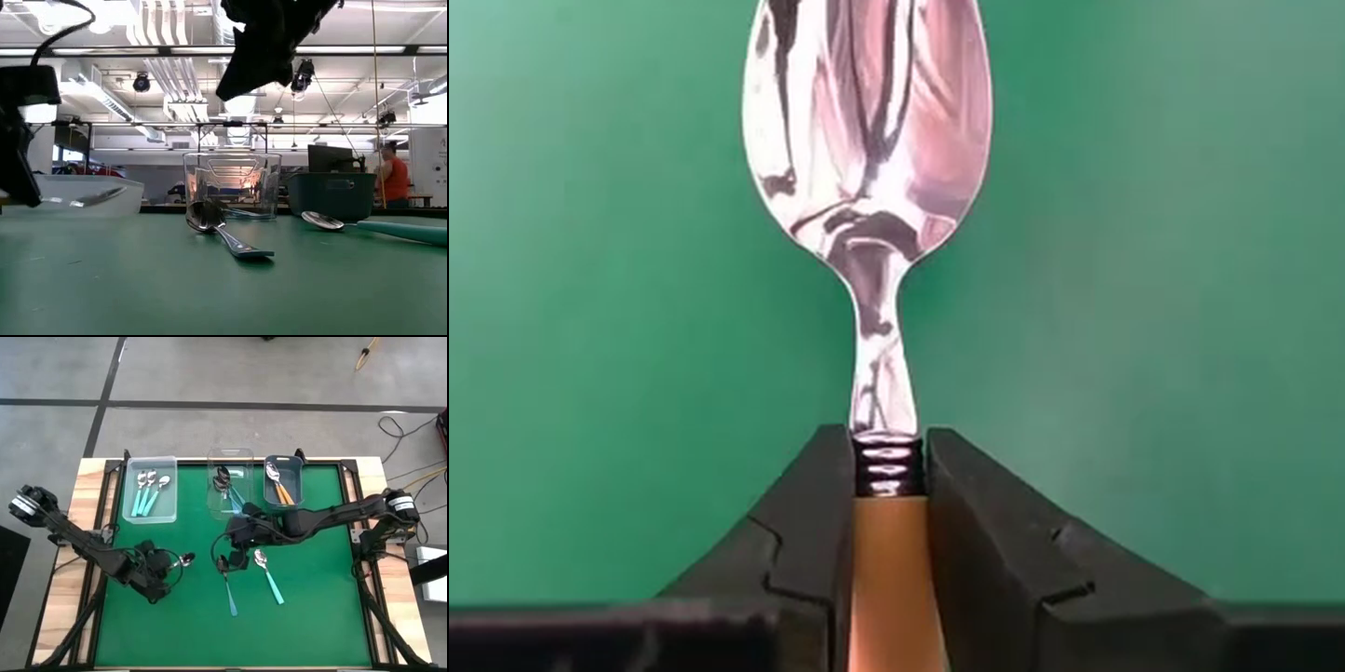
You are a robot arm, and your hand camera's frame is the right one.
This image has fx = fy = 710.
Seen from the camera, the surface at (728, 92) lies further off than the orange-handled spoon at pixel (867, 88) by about 2 in.
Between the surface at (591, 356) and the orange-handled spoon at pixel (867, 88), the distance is 3 in.
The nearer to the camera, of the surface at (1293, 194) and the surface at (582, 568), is the surface at (582, 568).
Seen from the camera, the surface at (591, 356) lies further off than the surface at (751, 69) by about 1 in.
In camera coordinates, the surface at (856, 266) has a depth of 4 in.
